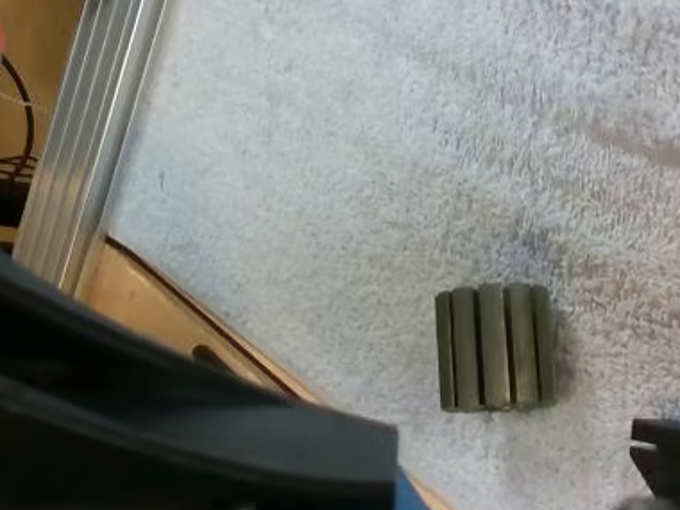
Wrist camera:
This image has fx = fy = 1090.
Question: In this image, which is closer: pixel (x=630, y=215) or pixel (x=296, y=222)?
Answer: Pixel (x=630, y=215)

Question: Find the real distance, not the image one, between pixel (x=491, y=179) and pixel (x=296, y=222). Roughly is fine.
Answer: 12cm

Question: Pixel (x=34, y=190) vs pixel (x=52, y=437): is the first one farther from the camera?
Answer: Yep

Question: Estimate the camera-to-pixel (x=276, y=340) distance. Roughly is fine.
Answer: 51cm

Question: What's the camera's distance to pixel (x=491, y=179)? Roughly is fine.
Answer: 41cm

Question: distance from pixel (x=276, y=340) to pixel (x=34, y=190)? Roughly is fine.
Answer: 26cm

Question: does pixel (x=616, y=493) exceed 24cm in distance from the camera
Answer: Yep

